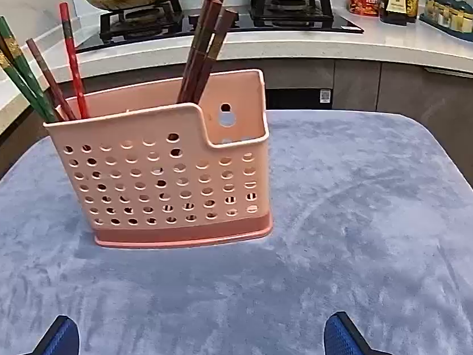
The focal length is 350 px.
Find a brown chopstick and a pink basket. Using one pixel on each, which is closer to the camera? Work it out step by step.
Brown chopstick: at (227, 17), depth ≈ 19.8 cm
Pink basket: at (160, 172), depth ≈ 29.3 cm
Depths: 19.8 < 29.3
Closer to the camera: brown chopstick
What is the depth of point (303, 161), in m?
0.425
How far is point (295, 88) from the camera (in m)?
0.760
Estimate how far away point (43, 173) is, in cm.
49.7
